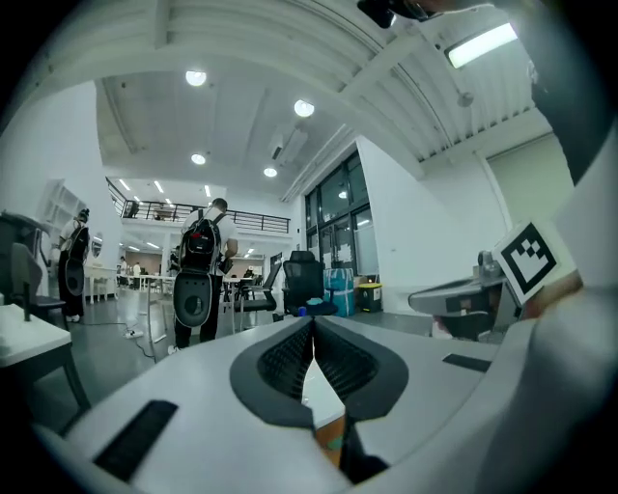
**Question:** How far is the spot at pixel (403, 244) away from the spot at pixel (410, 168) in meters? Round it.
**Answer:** Around 1.3 m.

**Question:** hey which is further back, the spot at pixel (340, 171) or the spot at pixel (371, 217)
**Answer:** The spot at pixel (340, 171).

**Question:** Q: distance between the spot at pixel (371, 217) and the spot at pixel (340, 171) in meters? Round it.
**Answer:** Around 2.2 m.

